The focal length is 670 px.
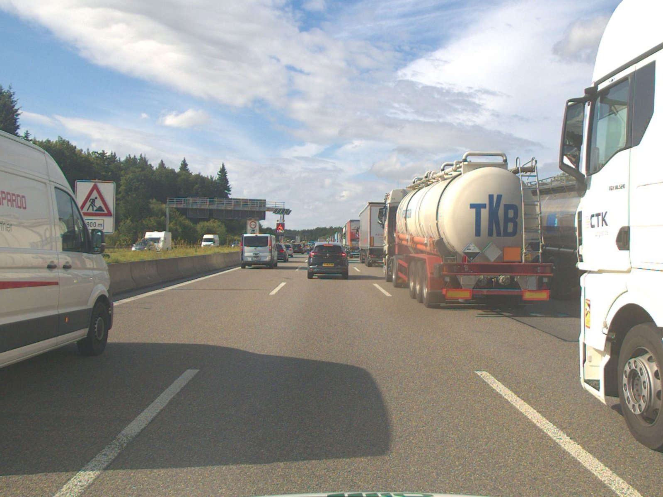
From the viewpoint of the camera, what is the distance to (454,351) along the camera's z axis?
9725 mm

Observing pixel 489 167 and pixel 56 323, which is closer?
pixel 56 323

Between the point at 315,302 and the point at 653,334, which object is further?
the point at 315,302

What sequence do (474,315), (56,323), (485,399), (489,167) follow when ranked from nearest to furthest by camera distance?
1. (485,399)
2. (56,323)
3. (474,315)
4. (489,167)

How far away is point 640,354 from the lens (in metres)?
5.42

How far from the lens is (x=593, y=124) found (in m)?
6.17

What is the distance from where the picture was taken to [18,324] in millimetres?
6588

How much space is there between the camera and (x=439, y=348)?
9864mm

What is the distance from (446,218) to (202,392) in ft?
29.1

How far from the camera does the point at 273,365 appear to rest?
8.48m

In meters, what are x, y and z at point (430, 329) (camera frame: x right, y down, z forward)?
(1.80, 1.39, 12.08)

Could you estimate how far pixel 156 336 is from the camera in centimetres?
1108

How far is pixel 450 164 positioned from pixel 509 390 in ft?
39.1

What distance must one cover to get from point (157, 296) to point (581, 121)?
15120 millimetres

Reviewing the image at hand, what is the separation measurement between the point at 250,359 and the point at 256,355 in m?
0.38

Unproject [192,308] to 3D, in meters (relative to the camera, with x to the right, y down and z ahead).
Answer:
(-3.25, 1.34, 15.75)

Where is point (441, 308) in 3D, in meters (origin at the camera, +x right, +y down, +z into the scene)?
(2.63, 1.37, 16.00)

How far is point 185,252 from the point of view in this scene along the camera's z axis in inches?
1358

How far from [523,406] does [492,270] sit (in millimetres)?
8327

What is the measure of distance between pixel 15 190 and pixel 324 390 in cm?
362

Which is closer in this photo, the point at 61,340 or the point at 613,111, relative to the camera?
the point at 613,111

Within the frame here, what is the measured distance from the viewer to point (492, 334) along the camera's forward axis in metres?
11.6

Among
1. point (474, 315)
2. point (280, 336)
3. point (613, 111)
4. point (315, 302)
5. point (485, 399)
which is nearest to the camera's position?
point (613, 111)
